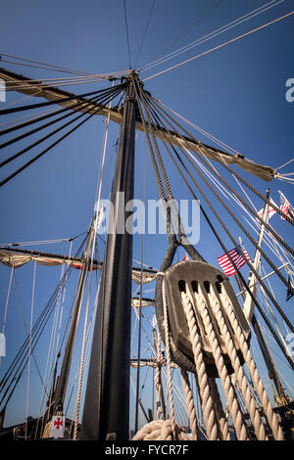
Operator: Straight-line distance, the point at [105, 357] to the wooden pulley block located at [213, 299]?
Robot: 38.3 cm.
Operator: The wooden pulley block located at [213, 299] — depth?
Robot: 83.2 cm.
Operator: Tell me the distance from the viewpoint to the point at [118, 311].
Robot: 87.6 cm.
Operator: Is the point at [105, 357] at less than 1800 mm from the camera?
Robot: Yes.
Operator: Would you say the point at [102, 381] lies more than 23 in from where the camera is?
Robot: Yes.
